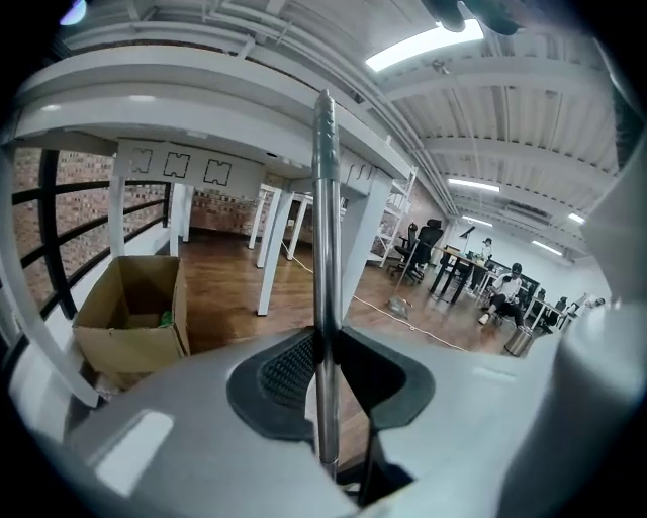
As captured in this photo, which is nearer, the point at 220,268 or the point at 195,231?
the point at 220,268

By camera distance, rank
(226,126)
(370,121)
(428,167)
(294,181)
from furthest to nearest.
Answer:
1. (428,167)
2. (370,121)
3. (294,181)
4. (226,126)

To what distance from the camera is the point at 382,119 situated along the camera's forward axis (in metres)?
1.978

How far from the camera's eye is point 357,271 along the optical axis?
0.278 m

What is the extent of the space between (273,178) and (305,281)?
904 millimetres

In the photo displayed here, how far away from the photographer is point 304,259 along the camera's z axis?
1.779m

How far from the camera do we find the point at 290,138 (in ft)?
0.462

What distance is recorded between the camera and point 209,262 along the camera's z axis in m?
1.052

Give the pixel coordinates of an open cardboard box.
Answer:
(130, 314)

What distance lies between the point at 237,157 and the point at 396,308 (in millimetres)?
1508

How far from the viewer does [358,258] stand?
0.267m

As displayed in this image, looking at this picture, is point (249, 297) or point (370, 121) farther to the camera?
point (370, 121)

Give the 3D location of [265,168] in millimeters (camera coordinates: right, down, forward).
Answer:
(-182, -268, 410)

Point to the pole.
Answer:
(325, 252)

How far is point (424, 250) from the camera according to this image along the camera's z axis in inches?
84.29

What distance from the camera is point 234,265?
3.748 feet

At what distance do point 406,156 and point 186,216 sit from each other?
3.850 metres

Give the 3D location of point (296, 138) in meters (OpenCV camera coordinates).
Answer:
(-0.032, -0.132, 0.143)

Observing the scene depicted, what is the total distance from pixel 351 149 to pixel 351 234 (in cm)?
13.2
